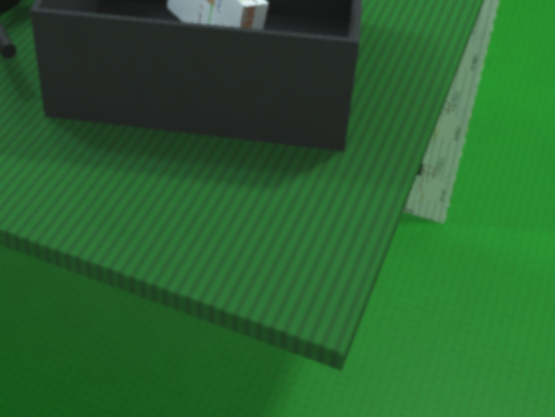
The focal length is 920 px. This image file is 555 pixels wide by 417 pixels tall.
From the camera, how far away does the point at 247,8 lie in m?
1.12

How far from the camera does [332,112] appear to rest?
1144 mm

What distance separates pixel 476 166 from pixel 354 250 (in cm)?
128.6

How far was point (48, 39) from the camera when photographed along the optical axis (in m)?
1.11

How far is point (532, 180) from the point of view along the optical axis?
226.2 centimetres

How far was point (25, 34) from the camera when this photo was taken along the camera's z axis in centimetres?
133.1

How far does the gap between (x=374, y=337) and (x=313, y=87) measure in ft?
2.95

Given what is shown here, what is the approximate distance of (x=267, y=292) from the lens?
3.341 feet

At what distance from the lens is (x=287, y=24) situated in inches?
54.29

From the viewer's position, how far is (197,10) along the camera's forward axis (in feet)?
3.97

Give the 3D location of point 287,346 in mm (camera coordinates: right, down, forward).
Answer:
(9, 144, 995)

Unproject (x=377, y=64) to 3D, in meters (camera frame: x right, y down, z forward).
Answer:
(0.143, -0.206, 1.323)

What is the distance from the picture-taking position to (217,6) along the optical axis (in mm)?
1165

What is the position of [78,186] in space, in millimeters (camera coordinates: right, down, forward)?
(-244, -25, 1113)
